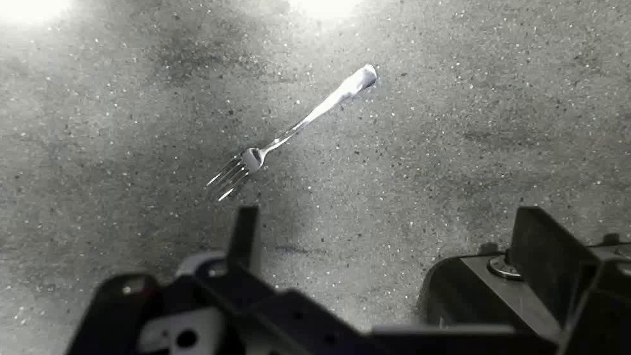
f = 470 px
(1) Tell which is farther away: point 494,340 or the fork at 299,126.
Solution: fork at 299,126
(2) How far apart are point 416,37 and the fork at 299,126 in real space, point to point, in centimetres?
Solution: 13.9
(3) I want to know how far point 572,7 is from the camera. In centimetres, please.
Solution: 46.6
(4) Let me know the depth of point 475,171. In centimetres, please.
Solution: 49.6
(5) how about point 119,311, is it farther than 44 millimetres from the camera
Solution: yes
